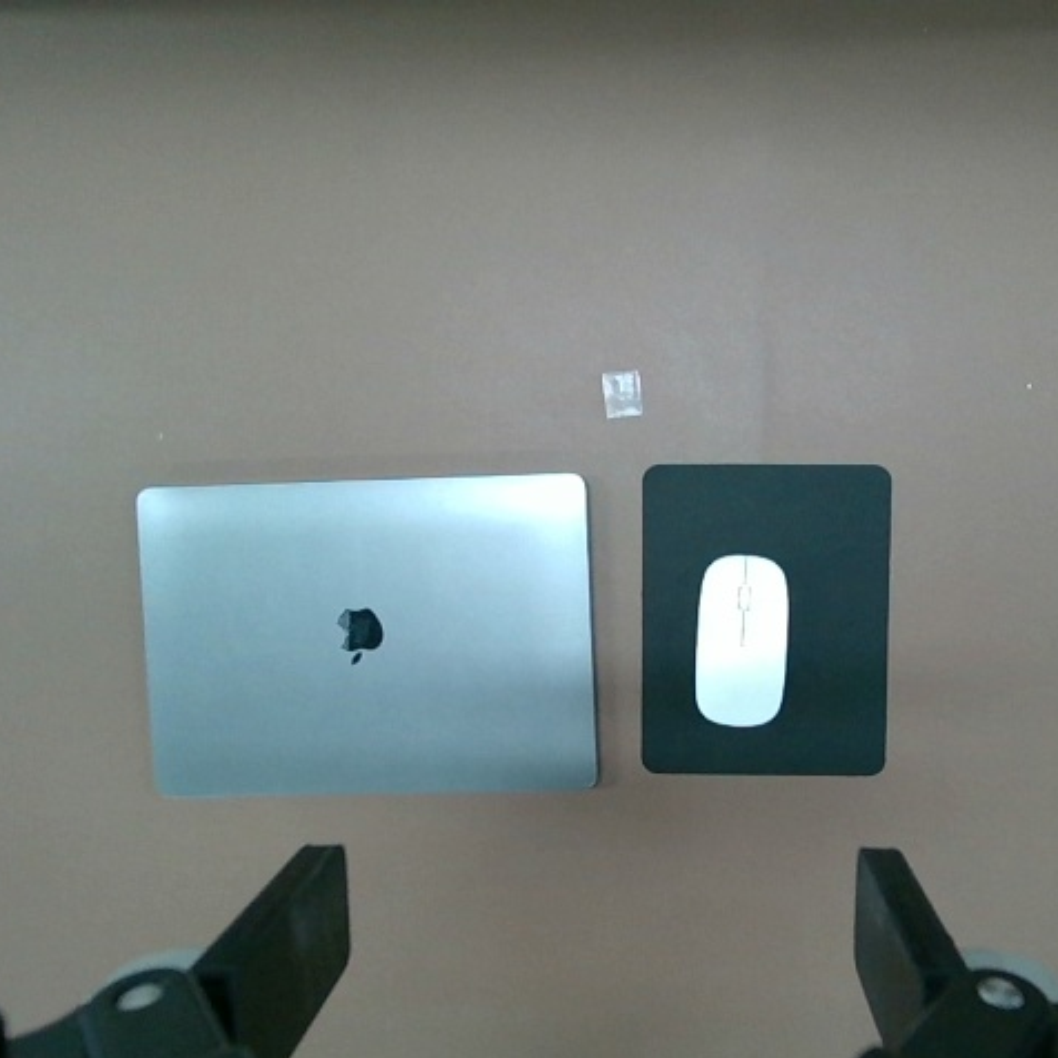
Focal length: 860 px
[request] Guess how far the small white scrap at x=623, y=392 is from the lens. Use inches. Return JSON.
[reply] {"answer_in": 22.3}
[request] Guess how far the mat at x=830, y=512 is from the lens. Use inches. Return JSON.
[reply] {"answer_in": 22.4}
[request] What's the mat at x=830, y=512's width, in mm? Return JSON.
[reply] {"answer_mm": 162}
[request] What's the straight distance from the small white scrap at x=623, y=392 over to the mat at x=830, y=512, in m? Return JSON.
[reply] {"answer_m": 0.157}
